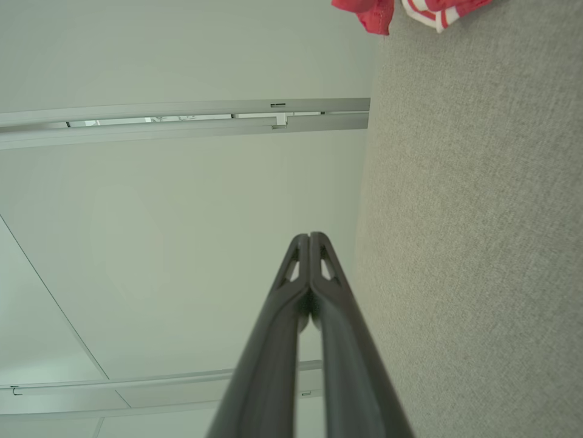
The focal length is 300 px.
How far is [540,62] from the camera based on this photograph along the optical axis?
136mm

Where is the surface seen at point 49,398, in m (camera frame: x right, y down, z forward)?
(-0.990, 0.734, 1.200)

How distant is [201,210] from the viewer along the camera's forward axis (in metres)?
0.825

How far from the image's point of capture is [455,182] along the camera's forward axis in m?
0.208

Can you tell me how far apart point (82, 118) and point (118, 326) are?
0.694m

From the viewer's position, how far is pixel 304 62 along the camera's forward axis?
2.164 ft

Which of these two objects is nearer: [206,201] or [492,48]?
[492,48]

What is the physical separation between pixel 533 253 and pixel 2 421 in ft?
6.084

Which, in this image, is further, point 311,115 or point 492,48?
point 311,115

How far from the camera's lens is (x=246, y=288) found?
984mm

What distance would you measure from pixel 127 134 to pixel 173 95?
145mm

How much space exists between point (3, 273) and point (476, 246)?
1192 millimetres

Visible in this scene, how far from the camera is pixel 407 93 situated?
0.272 m

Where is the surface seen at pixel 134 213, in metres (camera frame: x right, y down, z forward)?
(-0.421, -0.015, 0.809)

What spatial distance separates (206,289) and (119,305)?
0.936ft

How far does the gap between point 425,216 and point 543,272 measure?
4.36 inches

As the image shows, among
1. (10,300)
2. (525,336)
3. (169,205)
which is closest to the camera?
(525,336)

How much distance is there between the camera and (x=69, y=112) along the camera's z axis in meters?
0.674

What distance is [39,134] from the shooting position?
2.256 feet

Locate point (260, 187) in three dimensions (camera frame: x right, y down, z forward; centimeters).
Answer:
(-8.2, -8.5, 80.5)

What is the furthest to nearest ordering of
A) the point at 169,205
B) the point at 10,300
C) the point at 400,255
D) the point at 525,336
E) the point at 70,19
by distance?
the point at 10,300 → the point at 169,205 → the point at 70,19 → the point at 400,255 → the point at 525,336

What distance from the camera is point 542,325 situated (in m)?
0.147

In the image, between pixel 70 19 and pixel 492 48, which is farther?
pixel 70 19
